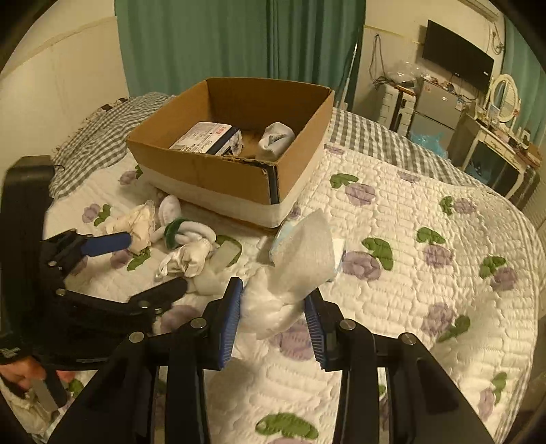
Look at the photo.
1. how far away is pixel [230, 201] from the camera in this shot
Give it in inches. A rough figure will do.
8
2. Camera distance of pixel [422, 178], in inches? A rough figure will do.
12
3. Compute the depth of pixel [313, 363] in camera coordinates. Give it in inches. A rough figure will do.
6
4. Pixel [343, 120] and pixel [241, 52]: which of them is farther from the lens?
pixel [241, 52]
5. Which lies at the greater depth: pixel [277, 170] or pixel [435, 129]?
pixel [435, 129]
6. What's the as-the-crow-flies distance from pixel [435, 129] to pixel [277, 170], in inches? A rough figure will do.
71
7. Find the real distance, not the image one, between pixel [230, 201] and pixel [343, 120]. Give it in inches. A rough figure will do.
13
